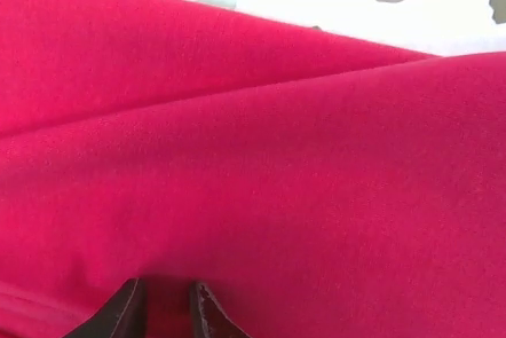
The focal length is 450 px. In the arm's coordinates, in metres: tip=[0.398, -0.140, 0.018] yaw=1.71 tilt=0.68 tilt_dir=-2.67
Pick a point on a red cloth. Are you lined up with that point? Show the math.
Red cloth: pixel (40, 138)
Spot straight below the gripper: (169, 287)
Offset right in the picture ≈ -0.043 m
Offset up in the picture ≈ 0.049 m
Picture right, in the arm's axes = (cos(yaw), sin(yaw)) = (cos(1.71), sin(1.71)) = (-0.139, 0.990)
Picture up, in the arm's axes = (-sin(yaw), cos(yaw)) = (-0.990, -0.139)
Move = offset right · picture right + offset up · picture up = -0.043 · (-0.139, 0.990) + 0.049 · (-0.990, -0.139) = (-0.043, -0.049) m
Target = tip + move = (0.398, -0.140) + (-0.043, -0.049) = (0.355, -0.189) m
Length of the move = √((-0.043)² + (-0.049)²) = 0.065 m
Lined up (within 0.02 m)? 0.065 ≥ 0.02, so no
